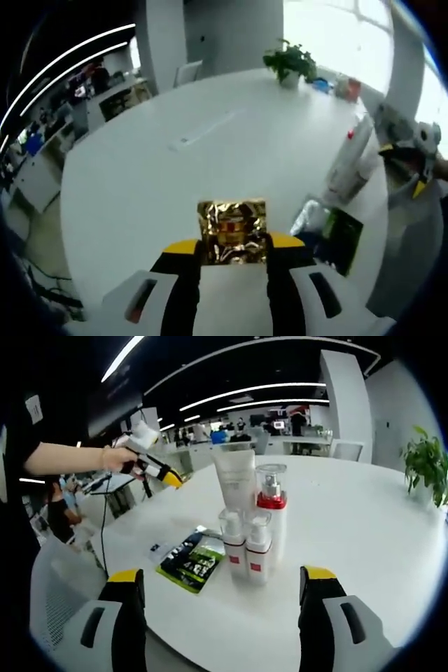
Between point (139,520) and the flat packet near (191,561), the distance is 32.2 cm.
Depth-wise, point (301,484) exceeds point (290,542) by 23.6 cm.
Looking through the camera, the flat packet near (191,561) is about 27.3 cm away.
Of the two, point (235,621) and point (183,604), the farther is point (183,604).
